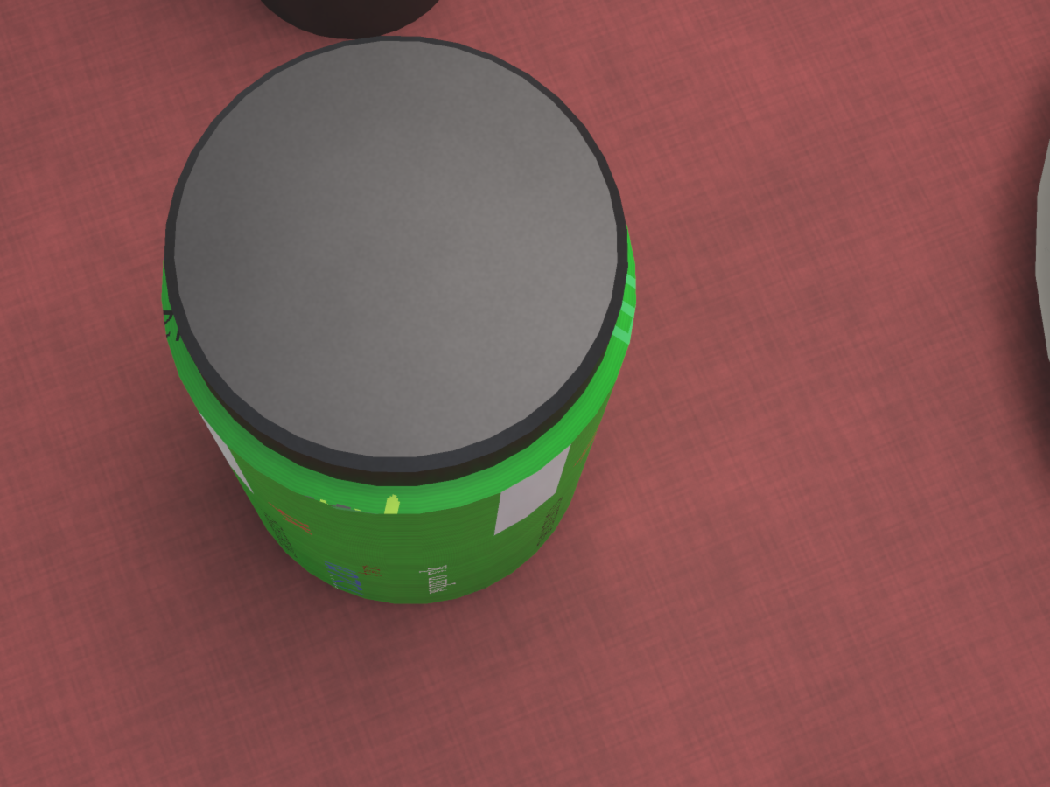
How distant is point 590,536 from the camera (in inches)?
15.87

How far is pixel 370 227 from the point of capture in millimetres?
274

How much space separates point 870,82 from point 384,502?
0.716 ft

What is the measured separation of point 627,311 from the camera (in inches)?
11.49

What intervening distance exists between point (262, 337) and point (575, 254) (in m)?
0.053

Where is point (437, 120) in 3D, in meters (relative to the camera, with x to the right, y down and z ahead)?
(-0.015, -0.046, 0.279)

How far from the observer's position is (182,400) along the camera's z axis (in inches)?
16.03

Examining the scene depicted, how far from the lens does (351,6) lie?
16.41 inches

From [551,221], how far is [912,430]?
170 millimetres

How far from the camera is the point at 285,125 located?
0.911ft

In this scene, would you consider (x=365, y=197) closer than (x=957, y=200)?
Yes

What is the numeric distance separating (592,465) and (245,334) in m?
0.155

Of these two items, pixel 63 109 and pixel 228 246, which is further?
pixel 63 109

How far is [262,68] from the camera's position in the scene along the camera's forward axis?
43.1 cm

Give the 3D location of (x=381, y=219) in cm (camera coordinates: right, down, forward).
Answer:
(-2.4, -2.9, 27.4)

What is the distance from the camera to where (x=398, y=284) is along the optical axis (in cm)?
27.2

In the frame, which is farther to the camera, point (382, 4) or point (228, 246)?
point (382, 4)

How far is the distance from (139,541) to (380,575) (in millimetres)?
77

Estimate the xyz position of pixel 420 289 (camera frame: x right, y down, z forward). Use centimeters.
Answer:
(-1.7, -1.7, 27.1)

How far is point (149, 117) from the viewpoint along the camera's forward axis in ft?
1.397

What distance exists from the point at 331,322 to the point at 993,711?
210mm
